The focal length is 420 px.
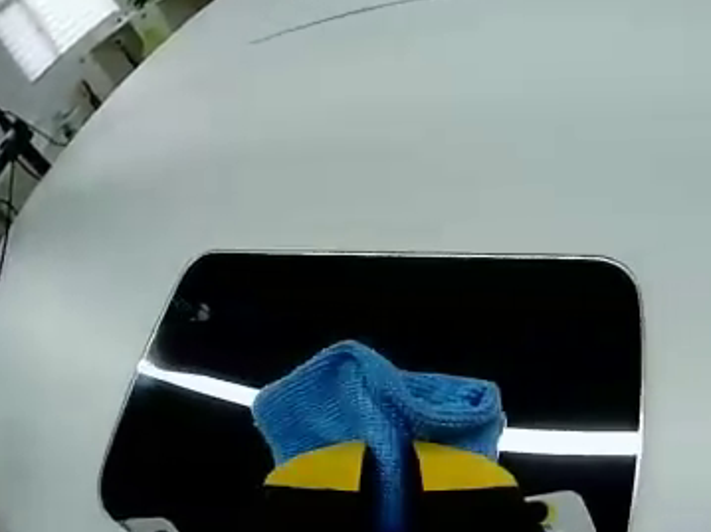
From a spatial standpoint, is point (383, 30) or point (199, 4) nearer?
point (383, 30)

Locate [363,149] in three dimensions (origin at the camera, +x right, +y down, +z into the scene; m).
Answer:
(0.005, -0.071, 0.248)

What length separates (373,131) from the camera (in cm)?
25.5

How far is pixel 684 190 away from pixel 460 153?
0.120m

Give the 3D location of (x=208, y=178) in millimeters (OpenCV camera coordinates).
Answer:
(-113, -67, 302)

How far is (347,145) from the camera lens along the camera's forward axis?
256mm

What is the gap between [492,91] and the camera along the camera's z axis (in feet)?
0.777

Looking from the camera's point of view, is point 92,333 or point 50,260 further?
point 50,260

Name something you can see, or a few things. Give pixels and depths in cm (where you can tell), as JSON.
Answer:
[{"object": "crumpled blue cleaning cloth", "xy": [381, 400], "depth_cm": 11.1}, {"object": "dark rounded-rectangle mirror", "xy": [504, 323]}]

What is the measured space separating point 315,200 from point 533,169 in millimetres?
120

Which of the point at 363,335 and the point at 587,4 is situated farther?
the point at 587,4

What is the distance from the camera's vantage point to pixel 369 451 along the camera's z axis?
0.103m

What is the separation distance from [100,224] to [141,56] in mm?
4296

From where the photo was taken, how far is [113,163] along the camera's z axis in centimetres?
43.4

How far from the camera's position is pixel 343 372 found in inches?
4.82

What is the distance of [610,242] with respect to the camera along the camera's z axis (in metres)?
0.150

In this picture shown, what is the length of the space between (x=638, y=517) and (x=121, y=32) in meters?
4.791

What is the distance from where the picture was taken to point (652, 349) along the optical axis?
0.119m
